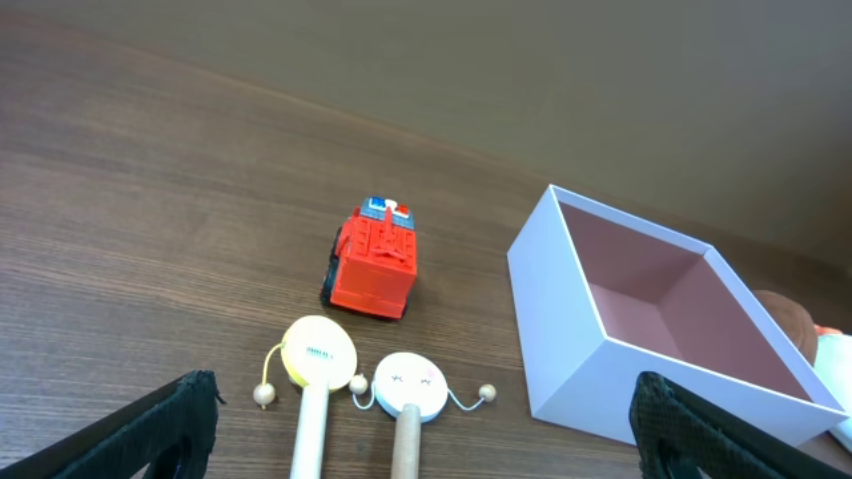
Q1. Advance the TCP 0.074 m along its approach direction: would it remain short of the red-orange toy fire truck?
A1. yes

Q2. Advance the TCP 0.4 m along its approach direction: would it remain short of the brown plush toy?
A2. no

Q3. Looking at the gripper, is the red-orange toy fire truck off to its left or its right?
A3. left

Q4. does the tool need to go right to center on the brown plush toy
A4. yes

